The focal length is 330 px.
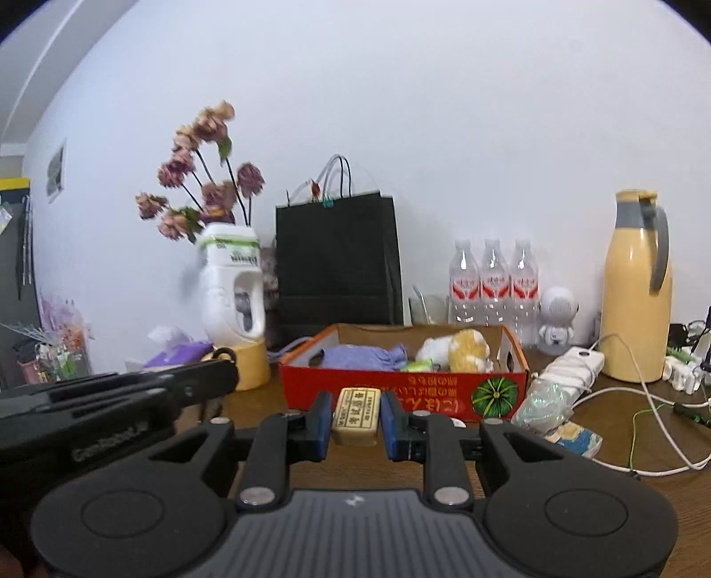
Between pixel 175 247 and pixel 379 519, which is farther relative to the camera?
pixel 175 247

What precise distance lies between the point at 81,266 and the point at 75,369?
56.1 cm

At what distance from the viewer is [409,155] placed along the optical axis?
0.649 m

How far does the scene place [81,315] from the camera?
4.408 ft

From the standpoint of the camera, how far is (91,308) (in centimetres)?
127.2

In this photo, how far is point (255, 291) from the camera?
57.8cm

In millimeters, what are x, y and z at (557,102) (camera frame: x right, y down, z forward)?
(431, -468, 499)

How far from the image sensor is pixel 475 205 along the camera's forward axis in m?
0.630

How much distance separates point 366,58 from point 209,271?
618 mm

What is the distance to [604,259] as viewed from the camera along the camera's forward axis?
0.554m

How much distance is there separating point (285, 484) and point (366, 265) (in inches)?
22.95

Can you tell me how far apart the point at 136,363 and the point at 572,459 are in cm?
152.9

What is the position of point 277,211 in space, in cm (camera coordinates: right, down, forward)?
(-17.3, -23.7, 67.9)

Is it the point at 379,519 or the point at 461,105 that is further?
the point at 461,105

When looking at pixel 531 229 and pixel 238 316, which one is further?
pixel 531 229

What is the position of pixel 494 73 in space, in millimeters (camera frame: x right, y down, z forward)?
(301, -542, 529)

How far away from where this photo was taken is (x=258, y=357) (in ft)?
1.781

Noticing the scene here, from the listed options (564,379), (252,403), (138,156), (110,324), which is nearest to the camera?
(564,379)

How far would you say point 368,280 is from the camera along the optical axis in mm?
632

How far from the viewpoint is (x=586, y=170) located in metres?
0.520

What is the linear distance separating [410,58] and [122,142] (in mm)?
1153

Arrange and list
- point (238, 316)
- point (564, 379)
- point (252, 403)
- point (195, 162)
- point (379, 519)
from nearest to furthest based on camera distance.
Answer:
1. point (379, 519)
2. point (564, 379)
3. point (252, 403)
4. point (238, 316)
5. point (195, 162)

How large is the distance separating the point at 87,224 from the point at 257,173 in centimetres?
123.6
